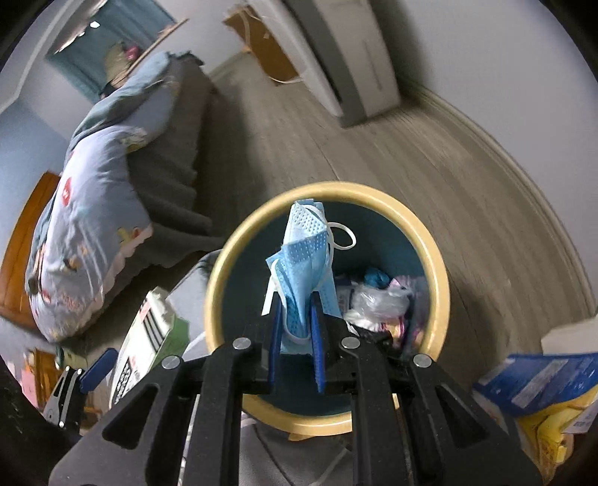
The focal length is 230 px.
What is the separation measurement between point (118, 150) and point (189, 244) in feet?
1.024

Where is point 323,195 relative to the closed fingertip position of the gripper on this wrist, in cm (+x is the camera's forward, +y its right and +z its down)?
(12.1, 2.9, -9.2)

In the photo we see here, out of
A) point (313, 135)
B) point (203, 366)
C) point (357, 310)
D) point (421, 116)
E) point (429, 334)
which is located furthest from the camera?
point (313, 135)

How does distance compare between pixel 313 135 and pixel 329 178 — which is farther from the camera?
pixel 313 135

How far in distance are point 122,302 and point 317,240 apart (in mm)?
1246

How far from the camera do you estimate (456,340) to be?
31.8 cm

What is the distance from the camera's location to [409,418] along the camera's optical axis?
52 millimetres

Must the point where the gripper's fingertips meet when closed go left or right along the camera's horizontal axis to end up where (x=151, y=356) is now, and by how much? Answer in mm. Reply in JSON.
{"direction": "left", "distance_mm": 93}

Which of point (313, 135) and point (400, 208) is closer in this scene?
point (400, 208)

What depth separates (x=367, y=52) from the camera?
17.28 inches

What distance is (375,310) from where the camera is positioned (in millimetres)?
310

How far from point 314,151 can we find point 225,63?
2.477 meters

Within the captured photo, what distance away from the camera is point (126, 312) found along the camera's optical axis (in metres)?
0.858

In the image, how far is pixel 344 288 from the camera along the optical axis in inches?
16.12

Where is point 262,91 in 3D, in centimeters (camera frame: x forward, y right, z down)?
(108.6, -18.9, -86.8)

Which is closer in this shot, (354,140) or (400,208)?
(400,208)

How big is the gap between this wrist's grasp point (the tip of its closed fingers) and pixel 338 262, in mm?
262

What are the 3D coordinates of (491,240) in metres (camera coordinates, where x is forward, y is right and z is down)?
(0.346, 0.403, -0.008)

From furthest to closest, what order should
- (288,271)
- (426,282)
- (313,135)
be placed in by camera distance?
(313,135)
(426,282)
(288,271)

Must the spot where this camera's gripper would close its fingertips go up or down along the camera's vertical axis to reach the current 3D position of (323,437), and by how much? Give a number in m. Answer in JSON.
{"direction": "down", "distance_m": 0.220}

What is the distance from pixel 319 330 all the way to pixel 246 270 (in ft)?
0.736

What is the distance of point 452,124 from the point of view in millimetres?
452

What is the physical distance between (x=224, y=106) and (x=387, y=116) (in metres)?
1.115

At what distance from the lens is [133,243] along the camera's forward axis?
0.386 m

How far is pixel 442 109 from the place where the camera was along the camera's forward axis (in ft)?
1.494

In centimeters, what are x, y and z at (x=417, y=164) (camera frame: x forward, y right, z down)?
(49.4, 30.5, -20.2)

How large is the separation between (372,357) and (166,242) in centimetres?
58.1
